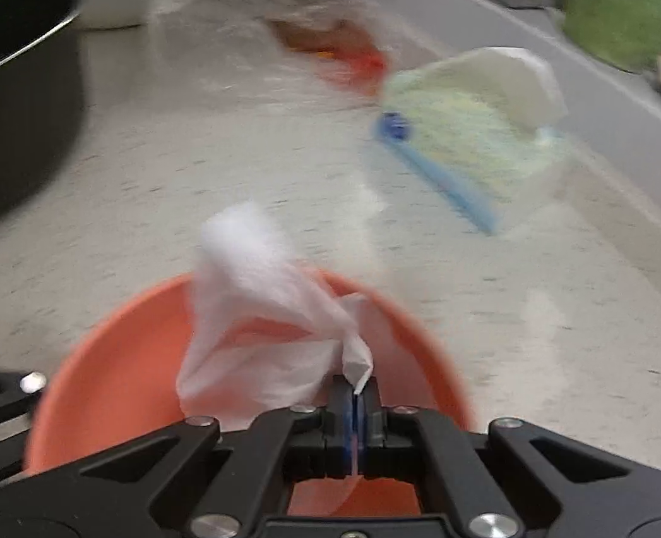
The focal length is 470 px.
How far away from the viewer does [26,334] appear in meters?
0.221

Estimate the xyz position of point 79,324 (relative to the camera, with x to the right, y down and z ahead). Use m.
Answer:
(-0.137, 0.029, 0.230)

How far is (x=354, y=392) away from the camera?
0.122 metres

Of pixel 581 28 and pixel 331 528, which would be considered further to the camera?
pixel 581 28

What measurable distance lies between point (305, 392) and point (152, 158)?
245 mm

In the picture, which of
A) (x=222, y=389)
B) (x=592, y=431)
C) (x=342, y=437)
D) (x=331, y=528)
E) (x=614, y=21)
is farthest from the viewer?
(x=614, y=21)

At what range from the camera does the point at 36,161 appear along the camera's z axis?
26.5 centimetres

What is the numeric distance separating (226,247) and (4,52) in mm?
372

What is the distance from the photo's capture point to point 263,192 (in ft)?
1.007

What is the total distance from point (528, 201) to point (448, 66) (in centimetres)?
10.7

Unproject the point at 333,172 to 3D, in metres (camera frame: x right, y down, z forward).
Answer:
(0.002, -0.068, 0.328)

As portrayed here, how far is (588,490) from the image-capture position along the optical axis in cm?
5.8

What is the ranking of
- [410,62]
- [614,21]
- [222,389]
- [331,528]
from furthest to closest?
1. [410,62]
2. [614,21]
3. [222,389]
4. [331,528]

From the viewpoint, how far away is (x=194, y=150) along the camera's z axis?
1.069 feet

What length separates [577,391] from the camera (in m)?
0.239

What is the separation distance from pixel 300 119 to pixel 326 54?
106mm

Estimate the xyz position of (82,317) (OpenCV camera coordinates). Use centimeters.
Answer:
(-13.7, 2.5, 23.3)

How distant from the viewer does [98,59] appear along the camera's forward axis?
1.337ft

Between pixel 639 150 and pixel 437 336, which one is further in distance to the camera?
pixel 639 150

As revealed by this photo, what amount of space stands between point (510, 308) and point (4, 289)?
1.017 ft

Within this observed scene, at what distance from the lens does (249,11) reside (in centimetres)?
36.2

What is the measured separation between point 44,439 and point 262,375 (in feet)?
0.237

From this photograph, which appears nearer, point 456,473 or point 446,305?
point 456,473
